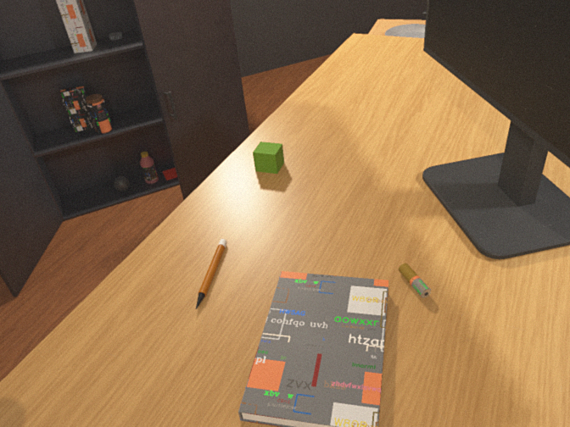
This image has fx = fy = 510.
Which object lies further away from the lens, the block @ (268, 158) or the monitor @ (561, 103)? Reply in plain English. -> Probably the block.
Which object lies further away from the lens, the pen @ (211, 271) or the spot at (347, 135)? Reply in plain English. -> Probably the spot at (347, 135).
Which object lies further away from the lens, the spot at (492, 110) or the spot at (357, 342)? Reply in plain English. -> Probably the spot at (492, 110).
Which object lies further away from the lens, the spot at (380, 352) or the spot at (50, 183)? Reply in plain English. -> Probably the spot at (50, 183).
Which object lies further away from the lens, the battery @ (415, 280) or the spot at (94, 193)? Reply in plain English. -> Probably the spot at (94, 193).
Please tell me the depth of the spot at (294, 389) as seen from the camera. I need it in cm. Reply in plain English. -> Close to 50.6 centimetres.
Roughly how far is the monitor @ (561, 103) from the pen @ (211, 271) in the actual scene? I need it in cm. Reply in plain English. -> Estimated: 46.2 centimetres.
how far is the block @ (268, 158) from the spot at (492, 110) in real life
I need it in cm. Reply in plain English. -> Around 44.8 centimetres, point to point.
